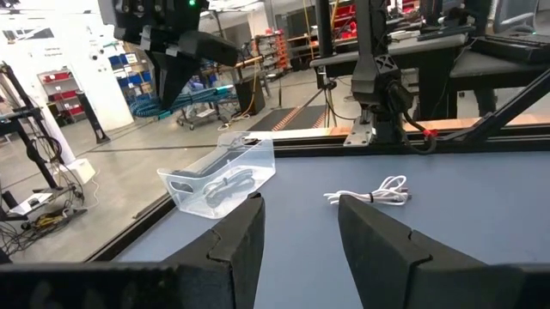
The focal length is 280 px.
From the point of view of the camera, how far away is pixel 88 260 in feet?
1.331

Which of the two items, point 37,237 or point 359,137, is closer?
point 359,137

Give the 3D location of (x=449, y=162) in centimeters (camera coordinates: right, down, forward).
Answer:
(28.7, 0.9, 46.0)

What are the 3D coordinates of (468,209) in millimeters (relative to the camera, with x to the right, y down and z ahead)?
(245, 68, 353)

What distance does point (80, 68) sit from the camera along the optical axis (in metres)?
3.820

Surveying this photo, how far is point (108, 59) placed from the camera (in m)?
4.055

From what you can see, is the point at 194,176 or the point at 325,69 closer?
the point at 194,176

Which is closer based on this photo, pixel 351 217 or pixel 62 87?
pixel 351 217

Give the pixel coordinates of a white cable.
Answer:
(225, 182)

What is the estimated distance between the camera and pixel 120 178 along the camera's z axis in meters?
2.807

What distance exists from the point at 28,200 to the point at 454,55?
3031 mm

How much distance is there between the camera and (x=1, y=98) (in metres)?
2.298

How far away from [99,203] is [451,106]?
263.1 cm

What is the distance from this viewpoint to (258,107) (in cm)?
371.8

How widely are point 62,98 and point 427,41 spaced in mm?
4886

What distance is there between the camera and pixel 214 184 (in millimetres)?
457

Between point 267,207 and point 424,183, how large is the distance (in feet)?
0.811

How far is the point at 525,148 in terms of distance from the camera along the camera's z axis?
0.439 m
